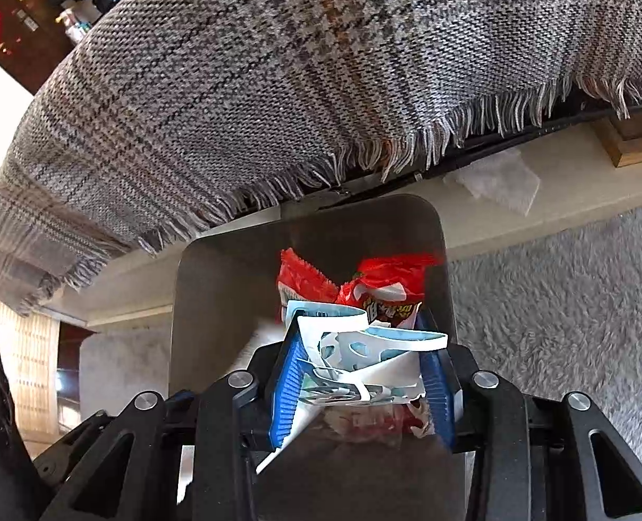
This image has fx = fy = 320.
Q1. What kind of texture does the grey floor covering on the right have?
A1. Soft, shaggy pile

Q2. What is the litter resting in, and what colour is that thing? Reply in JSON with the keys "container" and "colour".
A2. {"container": "open bin", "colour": "dark grey-brown"}

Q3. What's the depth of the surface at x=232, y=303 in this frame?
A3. About 204 millimetres.

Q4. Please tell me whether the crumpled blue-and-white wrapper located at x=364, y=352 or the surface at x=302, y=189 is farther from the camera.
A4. The surface at x=302, y=189 lies farther out.

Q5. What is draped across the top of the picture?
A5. It is a woven plaid blanket or throw with a fringed edge.

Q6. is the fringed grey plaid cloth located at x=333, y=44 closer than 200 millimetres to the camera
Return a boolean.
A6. True

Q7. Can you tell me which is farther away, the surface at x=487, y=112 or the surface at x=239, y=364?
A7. The farther one is the surface at x=239, y=364.

